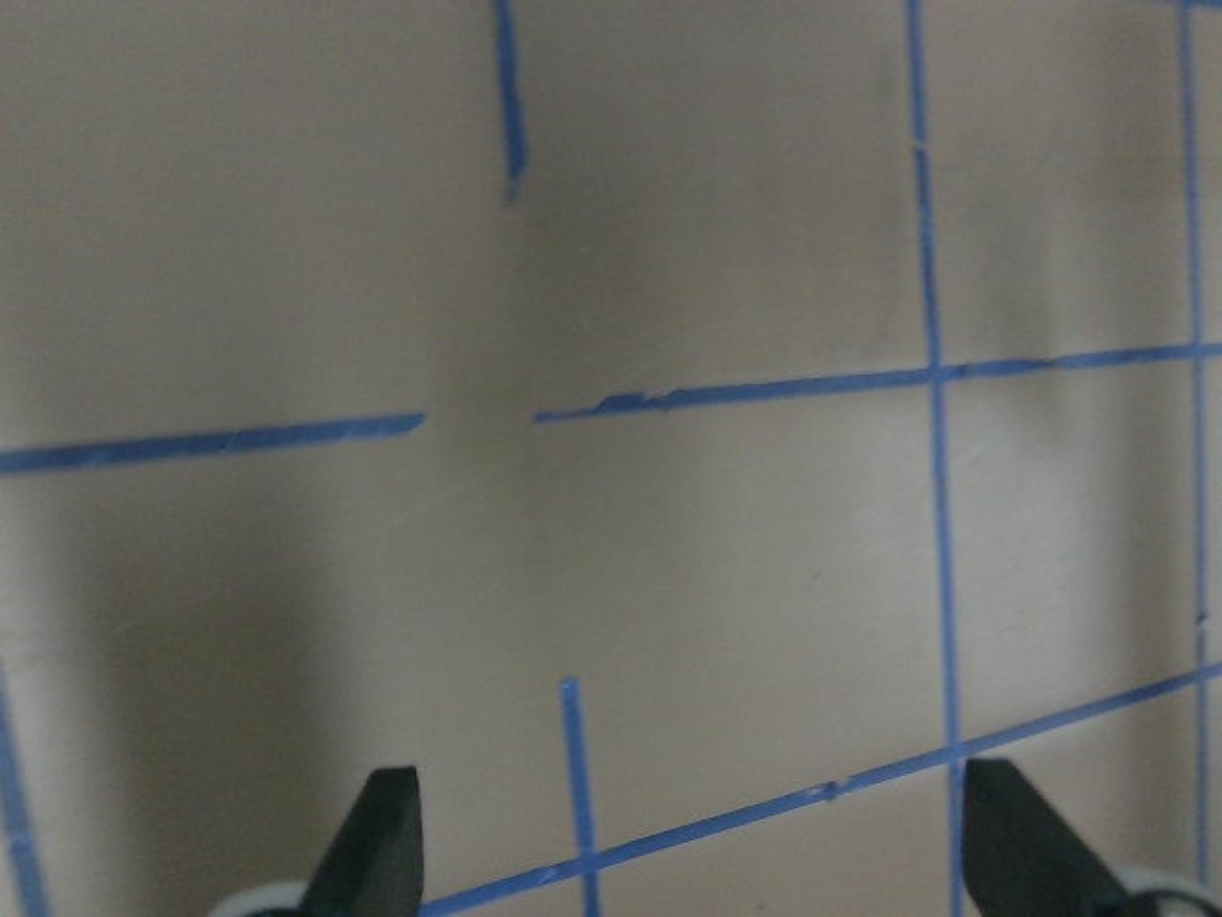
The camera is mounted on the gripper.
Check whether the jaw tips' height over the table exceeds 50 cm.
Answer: No.
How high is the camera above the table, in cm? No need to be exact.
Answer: 43
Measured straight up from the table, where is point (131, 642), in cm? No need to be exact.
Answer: 0
